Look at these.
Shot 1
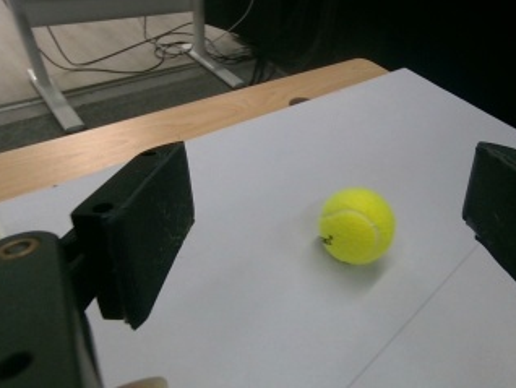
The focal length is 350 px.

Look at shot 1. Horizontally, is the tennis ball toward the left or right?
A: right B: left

A

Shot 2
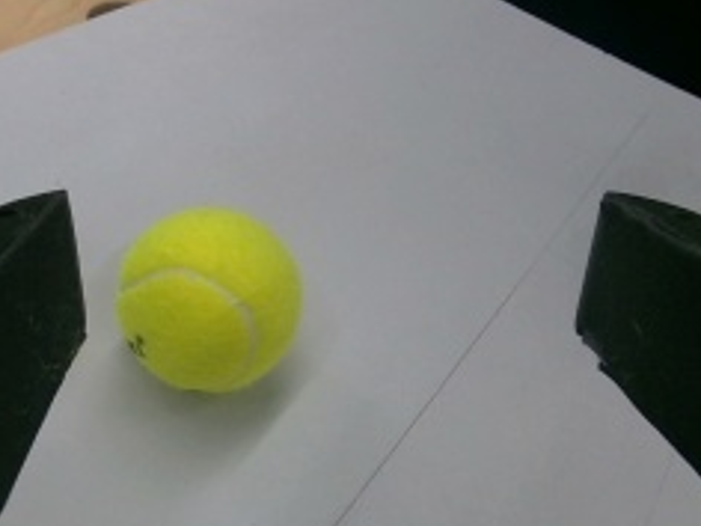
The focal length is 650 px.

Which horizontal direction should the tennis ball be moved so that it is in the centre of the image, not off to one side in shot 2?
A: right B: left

A

